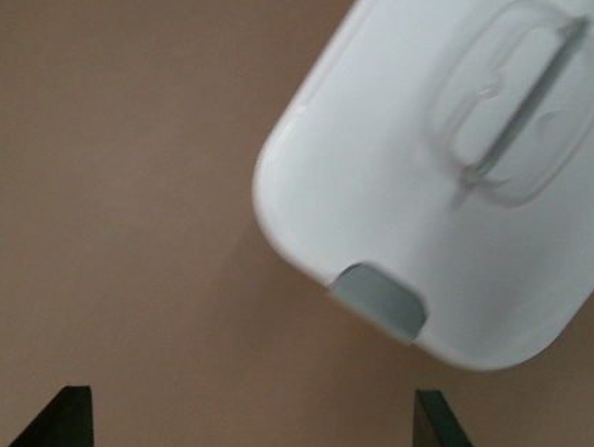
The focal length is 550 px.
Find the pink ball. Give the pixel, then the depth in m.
Not in frame
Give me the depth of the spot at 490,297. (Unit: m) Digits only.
0.371
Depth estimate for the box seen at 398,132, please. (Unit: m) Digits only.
0.345
